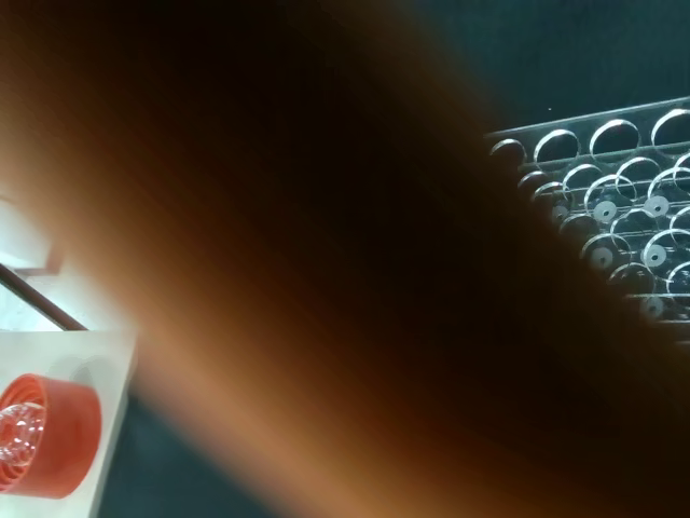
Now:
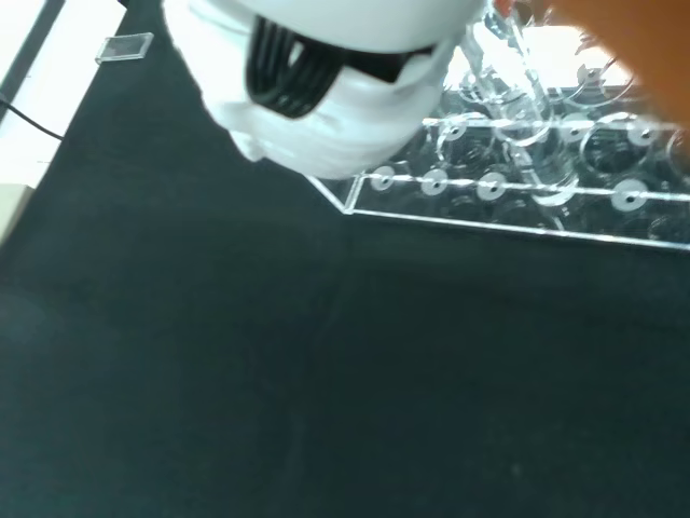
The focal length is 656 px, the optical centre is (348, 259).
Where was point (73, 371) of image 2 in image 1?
[203, 472]
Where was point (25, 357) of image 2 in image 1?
[166, 466]
